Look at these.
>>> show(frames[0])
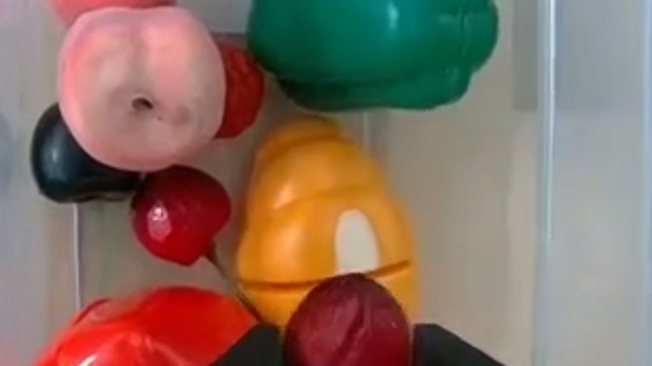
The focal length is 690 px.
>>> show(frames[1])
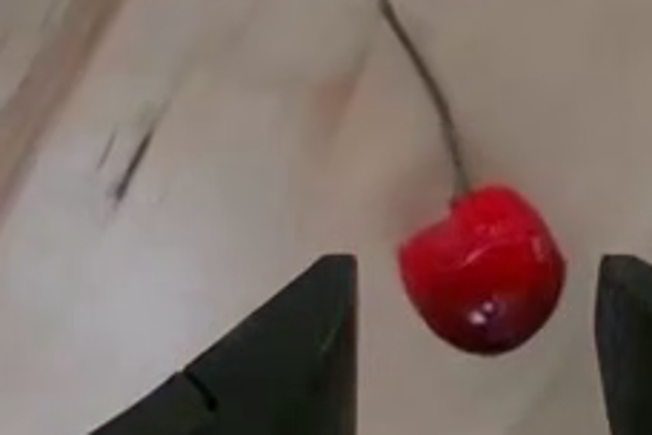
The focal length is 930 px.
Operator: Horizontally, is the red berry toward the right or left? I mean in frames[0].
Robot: left
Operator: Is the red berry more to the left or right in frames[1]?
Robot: right
